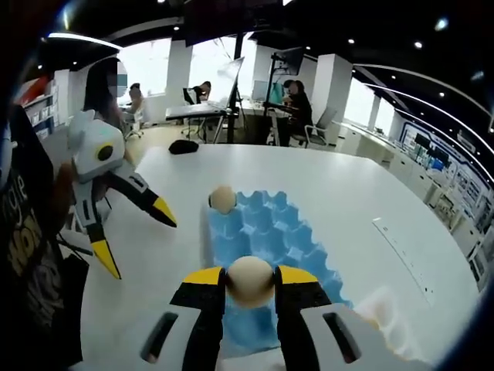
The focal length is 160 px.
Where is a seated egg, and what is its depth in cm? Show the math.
Pixel: (223, 199)
Endpoints: (222, 185), (222, 213)
Size in pixels = 213 − 185 = 28 px
True size ≈ 4.4 cm
Distance from the camera = focal length × true size ÷ size in pixels = 160 × 4.4 ÷ 28 = 25.1 cm
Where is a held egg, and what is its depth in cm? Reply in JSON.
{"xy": [249, 280], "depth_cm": 10.0}
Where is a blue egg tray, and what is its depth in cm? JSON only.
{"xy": [270, 232], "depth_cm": 21.4}
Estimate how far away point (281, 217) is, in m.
0.252
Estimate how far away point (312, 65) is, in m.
3.557
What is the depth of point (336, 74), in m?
2.828
